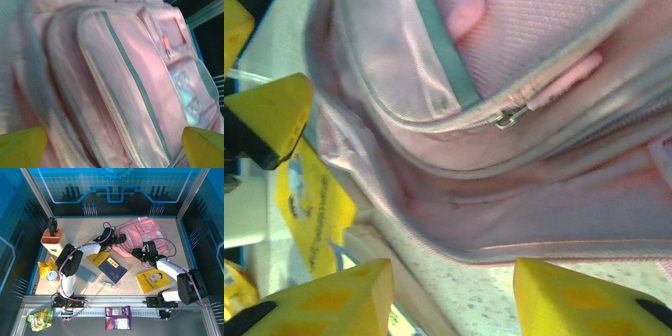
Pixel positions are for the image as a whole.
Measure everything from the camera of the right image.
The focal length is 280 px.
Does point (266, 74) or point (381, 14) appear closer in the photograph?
point (381, 14)

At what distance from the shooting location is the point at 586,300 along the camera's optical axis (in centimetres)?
7.1

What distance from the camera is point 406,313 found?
0.677 ft

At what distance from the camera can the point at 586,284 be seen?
70 mm

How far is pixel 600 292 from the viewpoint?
0.222ft

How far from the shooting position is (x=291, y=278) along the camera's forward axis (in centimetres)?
40.9

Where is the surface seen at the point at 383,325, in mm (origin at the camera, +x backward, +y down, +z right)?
(-83, 47, -20)

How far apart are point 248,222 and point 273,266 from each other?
0.087 meters

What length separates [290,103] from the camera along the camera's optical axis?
0.676 feet

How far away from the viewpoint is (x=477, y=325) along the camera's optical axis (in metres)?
0.186

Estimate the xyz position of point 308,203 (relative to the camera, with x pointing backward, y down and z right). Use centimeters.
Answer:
(-33.8, 4.0, -17.4)

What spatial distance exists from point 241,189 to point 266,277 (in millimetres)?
163

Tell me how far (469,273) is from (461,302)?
2.3cm

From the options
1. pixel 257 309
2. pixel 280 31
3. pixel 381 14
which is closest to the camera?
pixel 257 309

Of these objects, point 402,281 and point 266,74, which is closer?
point 402,281

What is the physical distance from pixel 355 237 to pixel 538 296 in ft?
0.685

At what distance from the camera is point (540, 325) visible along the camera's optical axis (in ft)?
0.223

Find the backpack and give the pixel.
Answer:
(525,175)
